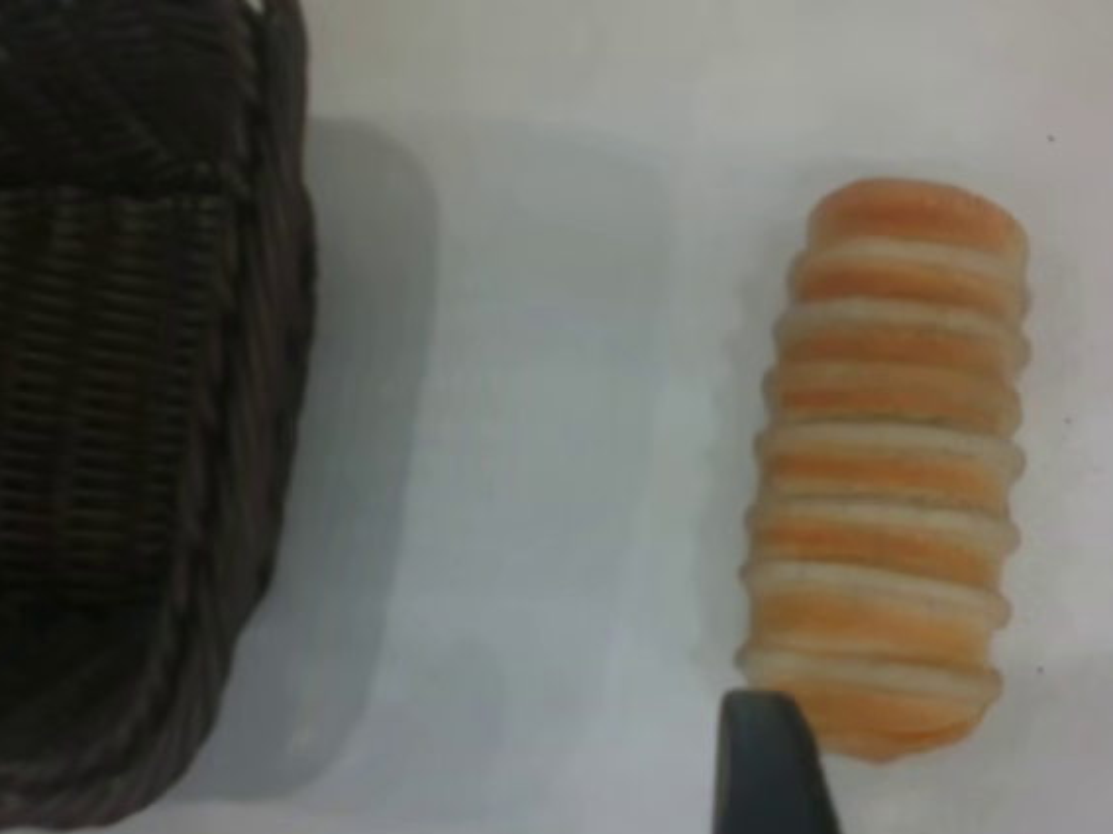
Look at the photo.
To get rid of the part of the basket at (93, 393) with a single half-width crop, which side should I cut away, right or left?
left
Would a person facing the camera need to reach to their right to get the basket at (93, 393)?
yes
